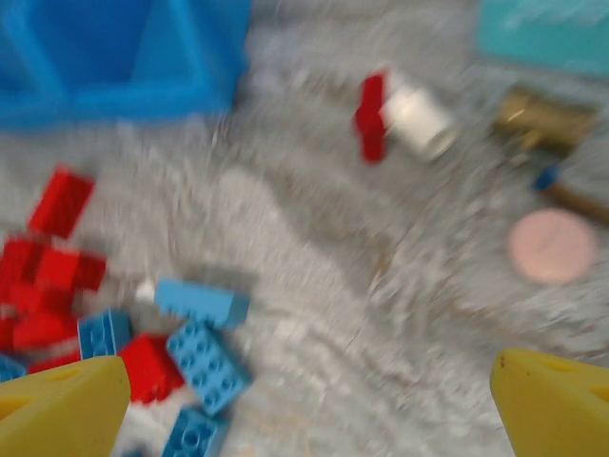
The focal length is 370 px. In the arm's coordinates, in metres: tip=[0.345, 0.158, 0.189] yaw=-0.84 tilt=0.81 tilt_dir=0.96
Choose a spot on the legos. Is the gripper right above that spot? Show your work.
Legos: at (207, 367)
Going straight down, the gripper lands at: (370, 362)
Error right in the picture ≈ -0.112 m
Error up in the picture ≈ 0.000 m
Picture right, in the arm's axes = (cos(yaw), sin(yaw)) = (cos(-0.84), sin(-0.84)) = (0.667, -0.745)
Picture up, in the arm's axes = (-sin(yaw), cos(yaw)) = (0.745, 0.667)
Move = error right · picture right + error up · picture up = -0.112 · (0.667, -0.745) + 0.000 · (0.745, 0.667) = (-0.075, 0.083) m
Target = tip + move = (0.345, 0.158) + (-0.075, 0.083) = (0.270, 0.241) m
Length of the move = √((-0.075)² + 0.083²) = 0.112 m
Lined up (within 0.02 m)? 0.112 ≥ 0.02, so no
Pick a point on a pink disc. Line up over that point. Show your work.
Pink disc: at (550, 246)
Going straight down, the gripper lands at: (370, 362)
Error right in the picture ≈ 0.120 m
Error up in the picture ≈ 0.067 m
Picture right, in the arm's axes = (cos(yaw), sin(yaw)) = (cos(-0.84), sin(-0.84)) = (0.667, -0.745)
Picture up, in the arm's axes = (-sin(yaw), cos(yaw)) = (0.745, 0.667)
Move = error right · picture right + error up · picture up = 0.120 · (0.667, -0.745) + 0.067 · (0.745, 0.667) = (0.130, -0.045) m
Target = tip + move = (0.345, 0.158) + (0.130, -0.045) = (0.475, 0.113) m
Length of the move = √(0.130² + (-0.045)²) = 0.138 m
Lined up already (within 0.02 m)? 0.138 ≥ 0.02, so no
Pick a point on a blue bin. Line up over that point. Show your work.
Blue bin: at (114, 57)
Going straight down, the gripper lands at: (370, 362)
Error right in the picture ≈ -0.231 m
Error up in the picture ≈ 0.293 m
Picture right, in the arm's axes = (cos(yaw), sin(yaw)) = (cos(-0.84), sin(-0.84)) = (0.667, -0.745)
Picture up, in the arm's axes = (-sin(yaw), cos(yaw)) = (0.745, 0.667)
Move = error right · picture right + error up · picture up = -0.231 · (0.667, -0.745) + 0.293 · (0.745, 0.667) = (0.064, 0.368) m
Target = tip + move = (0.345, 0.158) + (0.064, 0.368) = (0.409, 0.526) m
Length of the move = √(0.064² + 0.368²) = 0.374 m
Lined up already (within 0.02 m)? 0.374 ≥ 0.02, so no
